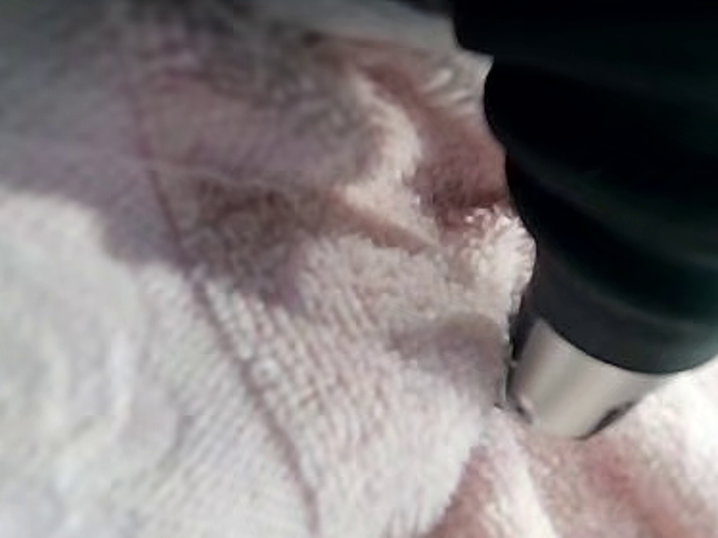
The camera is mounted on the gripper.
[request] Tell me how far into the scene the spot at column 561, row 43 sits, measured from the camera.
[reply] I'd estimate 2.5 in.
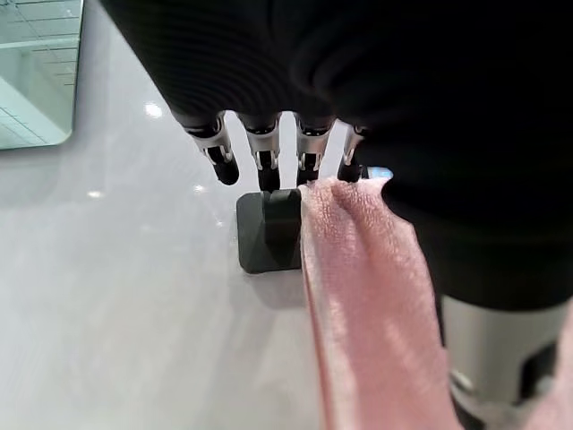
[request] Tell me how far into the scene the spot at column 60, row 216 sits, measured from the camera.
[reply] I'd estimate 9.4 in.
